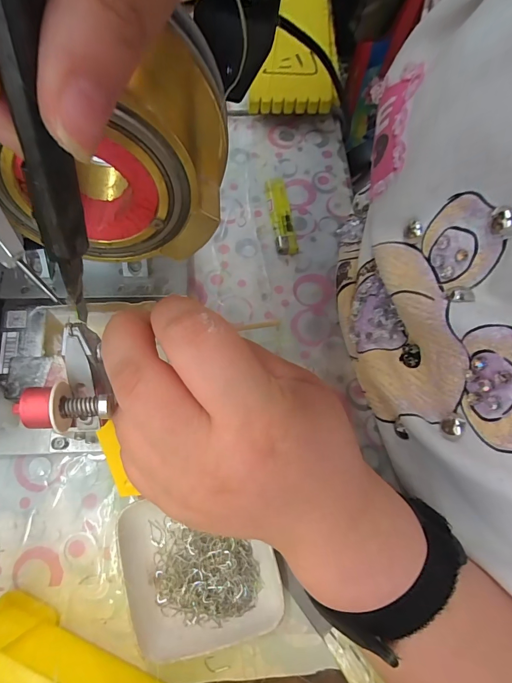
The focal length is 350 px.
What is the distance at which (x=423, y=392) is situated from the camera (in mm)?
224

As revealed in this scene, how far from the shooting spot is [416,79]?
0.223m

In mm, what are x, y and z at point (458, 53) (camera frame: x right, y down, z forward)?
(91, -132, 196)

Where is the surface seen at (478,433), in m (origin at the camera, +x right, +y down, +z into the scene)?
(0.106, 0.047, 0.182)

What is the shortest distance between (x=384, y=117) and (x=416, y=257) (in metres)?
0.084

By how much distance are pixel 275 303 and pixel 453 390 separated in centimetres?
15.7

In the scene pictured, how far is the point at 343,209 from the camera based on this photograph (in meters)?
0.363

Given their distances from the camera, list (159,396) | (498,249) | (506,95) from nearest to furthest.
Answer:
(159,396)
(506,95)
(498,249)

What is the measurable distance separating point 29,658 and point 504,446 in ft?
0.827

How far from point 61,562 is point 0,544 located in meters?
0.046

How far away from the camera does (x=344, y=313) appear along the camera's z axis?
306mm

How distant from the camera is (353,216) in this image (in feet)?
1.153

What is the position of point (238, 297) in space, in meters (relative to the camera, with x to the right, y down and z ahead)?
(-0.019, -0.035, 0.311)

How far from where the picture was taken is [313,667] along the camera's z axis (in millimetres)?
211

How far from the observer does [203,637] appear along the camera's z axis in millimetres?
194

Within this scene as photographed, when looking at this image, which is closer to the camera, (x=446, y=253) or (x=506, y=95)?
(x=506, y=95)

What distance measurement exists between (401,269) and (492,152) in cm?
6.4

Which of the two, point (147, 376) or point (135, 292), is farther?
point (135, 292)

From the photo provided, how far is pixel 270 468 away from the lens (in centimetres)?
10.8

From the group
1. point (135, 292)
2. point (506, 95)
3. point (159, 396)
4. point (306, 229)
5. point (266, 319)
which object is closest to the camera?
point (159, 396)

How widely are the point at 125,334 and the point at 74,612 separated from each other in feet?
0.721

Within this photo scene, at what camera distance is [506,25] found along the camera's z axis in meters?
0.177

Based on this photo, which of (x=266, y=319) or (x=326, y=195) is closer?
(x=266, y=319)
